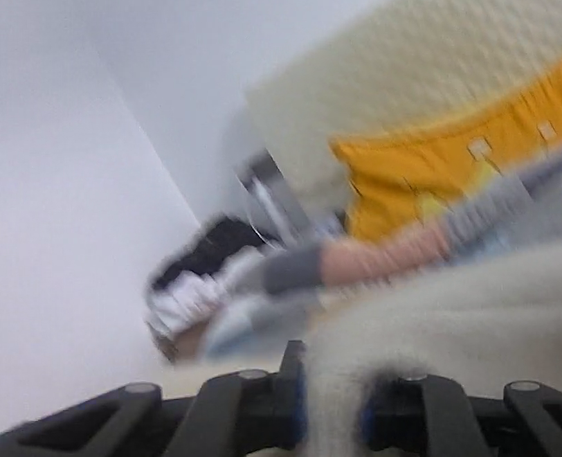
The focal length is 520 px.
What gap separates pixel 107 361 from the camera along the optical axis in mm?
1345

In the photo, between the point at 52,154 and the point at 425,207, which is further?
the point at 52,154

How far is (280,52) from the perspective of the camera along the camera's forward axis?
1.465m

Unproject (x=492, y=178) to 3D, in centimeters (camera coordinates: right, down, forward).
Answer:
(41.4, -9.9, 94.8)

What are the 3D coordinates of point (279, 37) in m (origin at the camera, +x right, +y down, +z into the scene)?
(-0.010, -0.563, 1.449)

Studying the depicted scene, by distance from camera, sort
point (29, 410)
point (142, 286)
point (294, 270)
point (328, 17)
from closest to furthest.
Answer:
point (294, 270), point (29, 410), point (328, 17), point (142, 286)

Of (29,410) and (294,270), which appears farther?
(29,410)

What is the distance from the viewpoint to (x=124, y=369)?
1.375m

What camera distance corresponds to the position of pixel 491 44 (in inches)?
42.58

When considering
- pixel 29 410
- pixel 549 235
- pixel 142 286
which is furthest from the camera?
pixel 142 286

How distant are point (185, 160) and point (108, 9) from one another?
0.633 meters

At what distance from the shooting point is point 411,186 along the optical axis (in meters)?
1.082

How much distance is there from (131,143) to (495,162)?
1.230 m

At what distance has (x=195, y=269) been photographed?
1.480 meters

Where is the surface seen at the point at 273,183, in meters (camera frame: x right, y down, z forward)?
(-0.023, -0.138, 1.585)

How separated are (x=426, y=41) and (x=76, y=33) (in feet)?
4.093

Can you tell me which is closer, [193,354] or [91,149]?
[193,354]

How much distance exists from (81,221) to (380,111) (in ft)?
2.994

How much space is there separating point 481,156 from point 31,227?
1.169 m

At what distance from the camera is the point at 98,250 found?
1.470m

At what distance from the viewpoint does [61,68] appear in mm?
1581

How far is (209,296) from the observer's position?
1.393 meters

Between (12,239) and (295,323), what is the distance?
835 millimetres
